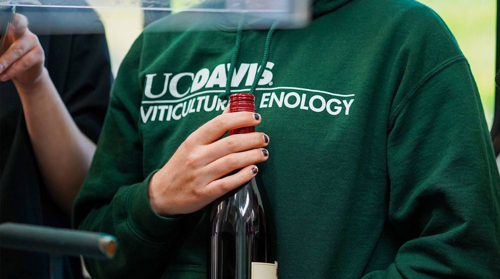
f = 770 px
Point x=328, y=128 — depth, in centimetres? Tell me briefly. Roughly 93.3 cm from the viewpoint.
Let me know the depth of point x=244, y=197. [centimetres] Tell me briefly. Depth: 92.9 cm.
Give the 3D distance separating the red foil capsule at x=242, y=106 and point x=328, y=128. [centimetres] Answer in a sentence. I'd say 11.2 cm.
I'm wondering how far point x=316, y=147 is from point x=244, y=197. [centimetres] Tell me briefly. Best guess: 10.6 cm.
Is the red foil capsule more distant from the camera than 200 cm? No.
